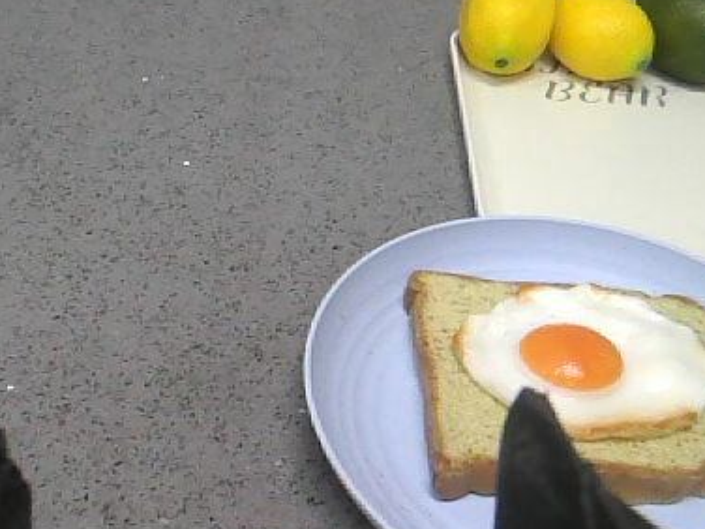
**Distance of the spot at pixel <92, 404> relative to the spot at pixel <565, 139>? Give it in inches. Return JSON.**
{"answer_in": 13.5}

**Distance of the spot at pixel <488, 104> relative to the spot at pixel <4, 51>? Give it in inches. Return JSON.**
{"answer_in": 12.9}

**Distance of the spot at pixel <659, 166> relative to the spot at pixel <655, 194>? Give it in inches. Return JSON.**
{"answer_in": 1.2}

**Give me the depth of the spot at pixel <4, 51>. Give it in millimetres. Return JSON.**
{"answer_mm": 618}

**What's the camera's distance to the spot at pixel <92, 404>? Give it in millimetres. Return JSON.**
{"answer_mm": 381}

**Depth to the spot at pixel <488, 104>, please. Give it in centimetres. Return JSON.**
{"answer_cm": 60.9}

